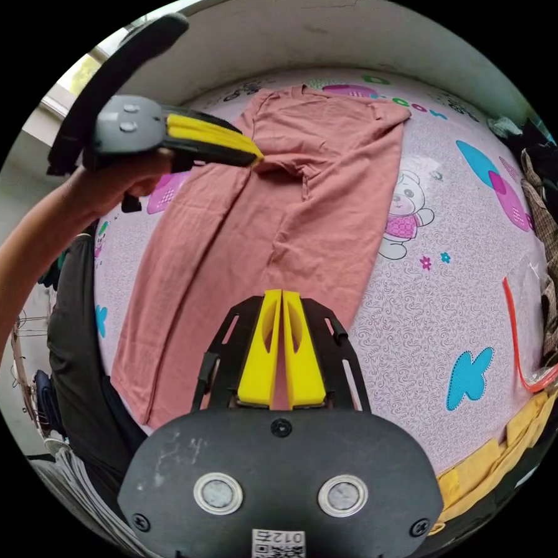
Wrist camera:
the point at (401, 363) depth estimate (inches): 6
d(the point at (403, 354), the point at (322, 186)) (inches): 9
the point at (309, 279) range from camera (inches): 8
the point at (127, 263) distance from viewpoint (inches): 12
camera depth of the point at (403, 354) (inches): 6
